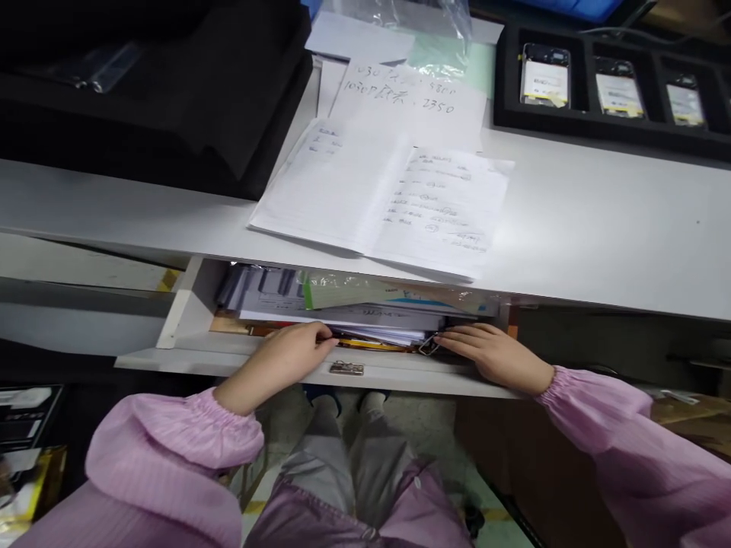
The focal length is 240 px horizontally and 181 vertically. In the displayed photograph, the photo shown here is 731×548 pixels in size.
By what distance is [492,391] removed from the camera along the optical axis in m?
0.28

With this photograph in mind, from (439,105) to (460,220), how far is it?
0.746ft

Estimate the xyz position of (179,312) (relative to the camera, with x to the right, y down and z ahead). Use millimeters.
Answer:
(-234, 65, 337)

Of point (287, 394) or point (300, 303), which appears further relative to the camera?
point (287, 394)

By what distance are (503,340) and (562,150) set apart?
14.34 inches

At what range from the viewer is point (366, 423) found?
763 millimetres

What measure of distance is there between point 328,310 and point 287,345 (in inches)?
4.91

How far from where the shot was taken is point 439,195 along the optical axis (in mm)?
277

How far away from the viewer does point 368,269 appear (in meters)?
0.27

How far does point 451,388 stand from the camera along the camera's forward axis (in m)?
0.28

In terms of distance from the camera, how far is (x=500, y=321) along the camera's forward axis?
356 mm

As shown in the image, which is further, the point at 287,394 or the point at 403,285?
the point at 287,394

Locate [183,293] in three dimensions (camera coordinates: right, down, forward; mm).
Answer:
(-233, 33, 341)

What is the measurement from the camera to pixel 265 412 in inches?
39.46

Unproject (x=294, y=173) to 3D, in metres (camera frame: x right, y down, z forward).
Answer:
(-0.078, -0.150, 0.285)

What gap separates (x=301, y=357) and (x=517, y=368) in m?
0.25

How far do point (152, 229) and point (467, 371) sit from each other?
0.44 m

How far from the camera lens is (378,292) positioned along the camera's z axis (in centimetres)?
36.1

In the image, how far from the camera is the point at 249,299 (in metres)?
0.38

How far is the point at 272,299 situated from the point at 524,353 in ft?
1.19
